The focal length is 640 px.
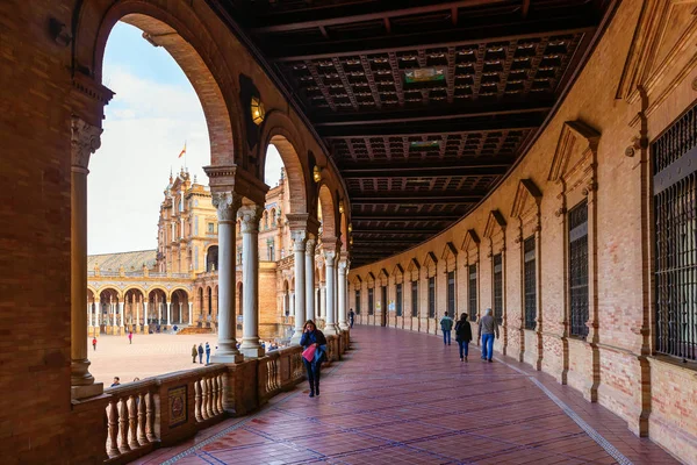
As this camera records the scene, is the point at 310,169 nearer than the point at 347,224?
Yes

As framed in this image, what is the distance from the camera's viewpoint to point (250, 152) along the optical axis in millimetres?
10461

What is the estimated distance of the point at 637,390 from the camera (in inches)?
315

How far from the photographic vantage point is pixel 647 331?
25.5ft

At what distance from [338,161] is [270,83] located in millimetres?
7622

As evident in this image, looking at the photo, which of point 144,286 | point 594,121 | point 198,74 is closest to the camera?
point 198,74

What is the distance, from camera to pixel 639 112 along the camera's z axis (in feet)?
26.1

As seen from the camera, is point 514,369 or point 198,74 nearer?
point 198,74

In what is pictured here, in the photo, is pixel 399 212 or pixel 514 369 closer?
pixel 514 369

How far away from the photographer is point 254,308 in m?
11.0

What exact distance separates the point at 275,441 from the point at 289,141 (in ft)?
22.9

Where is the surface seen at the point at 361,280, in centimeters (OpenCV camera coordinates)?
(115, 415, 5516)

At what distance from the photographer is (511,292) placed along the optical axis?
728 inches

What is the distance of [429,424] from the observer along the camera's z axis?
8617 mm

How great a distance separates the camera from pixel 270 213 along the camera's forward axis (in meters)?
75.7

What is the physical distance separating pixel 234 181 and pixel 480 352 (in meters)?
13.5

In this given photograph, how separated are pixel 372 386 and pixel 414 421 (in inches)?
141

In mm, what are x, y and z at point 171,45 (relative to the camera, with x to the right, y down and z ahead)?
(-2281, -2401, 8242)

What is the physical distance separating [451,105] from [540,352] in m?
6.08

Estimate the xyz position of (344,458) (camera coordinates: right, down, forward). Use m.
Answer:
(-0.04, 2.42, 6.87)

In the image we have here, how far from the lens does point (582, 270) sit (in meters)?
11.6

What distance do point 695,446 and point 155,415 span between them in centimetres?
569

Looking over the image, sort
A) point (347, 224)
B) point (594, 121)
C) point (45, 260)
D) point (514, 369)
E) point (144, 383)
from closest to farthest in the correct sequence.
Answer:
point (45, 260) < point (144, 383) < point (594, 121) < point (514, 369) < point (347, 224)
